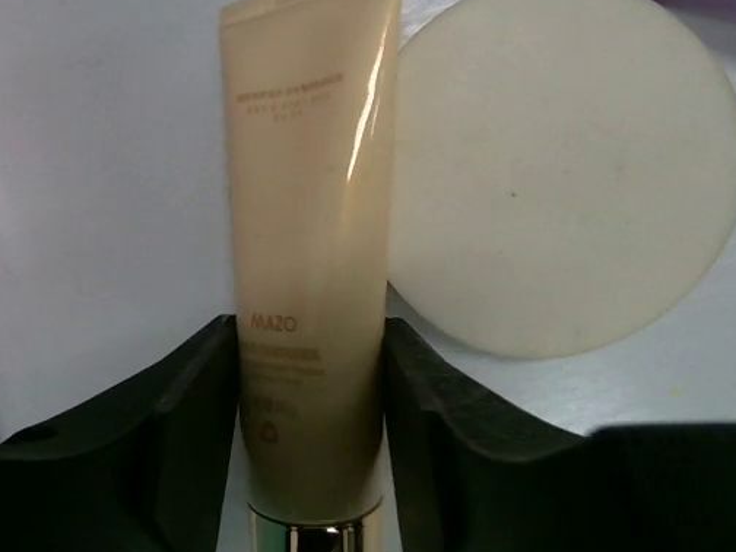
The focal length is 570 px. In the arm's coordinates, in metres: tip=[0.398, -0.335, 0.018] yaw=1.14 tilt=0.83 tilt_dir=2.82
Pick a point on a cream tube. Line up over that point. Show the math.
Cream tube: at (305, 199)
Going straight down, the gripper lands at: (308, 327)
Offset right in the picture ≈ 0.003 m
Offset up in the picture ≈ 0.032 m
Picture right, in the arm's axes = (cos(yaw), sin(yaw)) = (cos(1.14), sin(1.14)) = (0.418, 0.909)
Picture up, in the arm's axes = (-sin(yaw), cos(yaw)) = (-0.909, 0.418)
Move = offset right · picture right + offset up · picture up = 0.003 · (0.418, 0.909) + 0.032 · (-0.909, 0.418) = (-0.028, 0.016) m
Goal = tip + move = (0.398, -0.335) + (-0.028, 0.016) = (0.370, -0.319) m
Length of the move = √((-0.028)² + 0.016²) = 0.032 m
Lined up already (within 0.02 m)? 0.032 ≥ 0.02, so no
